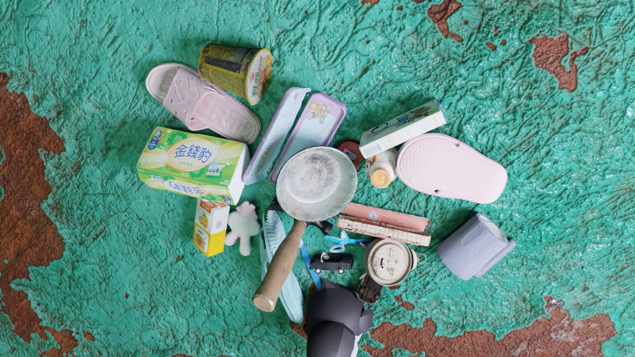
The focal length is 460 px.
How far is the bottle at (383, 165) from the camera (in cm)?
81.7
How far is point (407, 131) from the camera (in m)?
0.783
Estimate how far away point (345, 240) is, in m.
0.897
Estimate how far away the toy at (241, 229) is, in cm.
96.8
